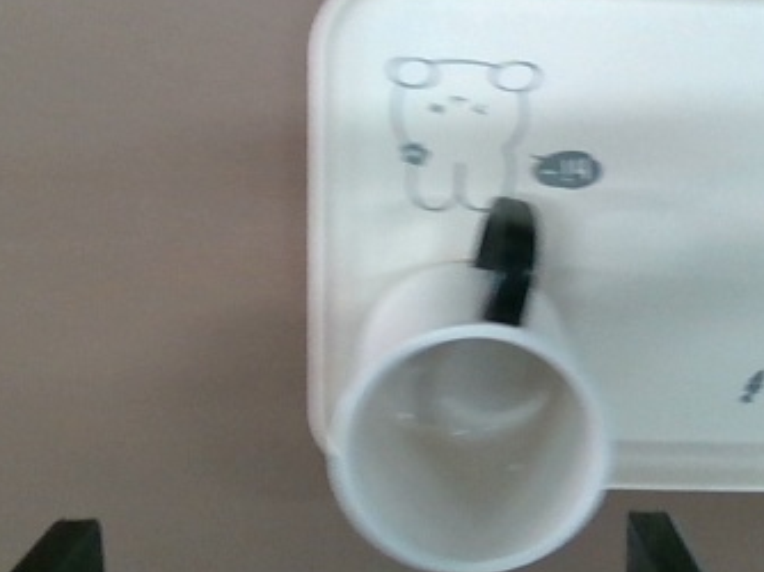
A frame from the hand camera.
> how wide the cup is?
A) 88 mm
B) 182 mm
A
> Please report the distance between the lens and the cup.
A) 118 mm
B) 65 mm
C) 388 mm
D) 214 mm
C
